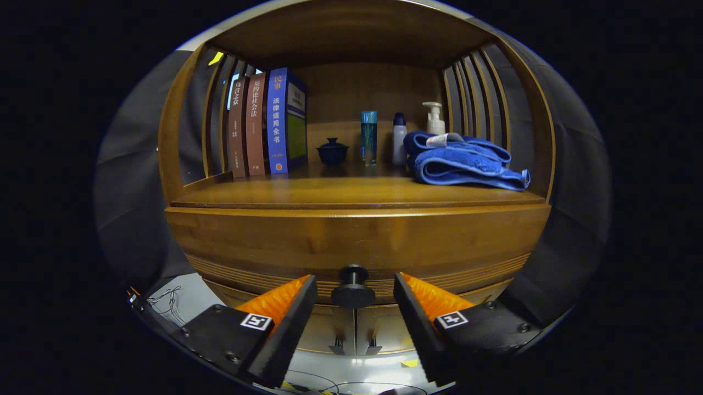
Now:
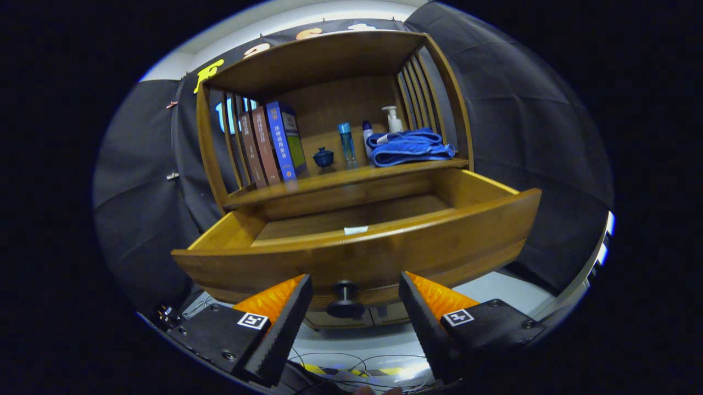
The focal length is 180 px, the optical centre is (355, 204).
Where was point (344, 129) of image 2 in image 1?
[368, 119]
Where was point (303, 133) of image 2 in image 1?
[312, 117]
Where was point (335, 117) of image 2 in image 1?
[359, 103]
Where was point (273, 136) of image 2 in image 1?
[268, 112]
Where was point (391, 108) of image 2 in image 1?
[434, 105]
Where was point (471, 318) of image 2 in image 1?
on the gripper
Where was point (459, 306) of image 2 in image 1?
on the gripper
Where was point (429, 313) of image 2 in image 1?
on the gripper
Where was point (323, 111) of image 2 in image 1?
[344, 94]
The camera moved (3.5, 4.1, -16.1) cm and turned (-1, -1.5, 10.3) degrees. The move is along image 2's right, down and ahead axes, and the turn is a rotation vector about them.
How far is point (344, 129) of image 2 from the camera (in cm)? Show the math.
Match in image 1: (368, 119)
Lens distortion: too large to triangulate
Depth ≈ 50.0 cm
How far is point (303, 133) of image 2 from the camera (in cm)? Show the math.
Match in image 1: (312, 117)
Lens distortion: too large to triangulate
Depth ≈ 59.0 cm
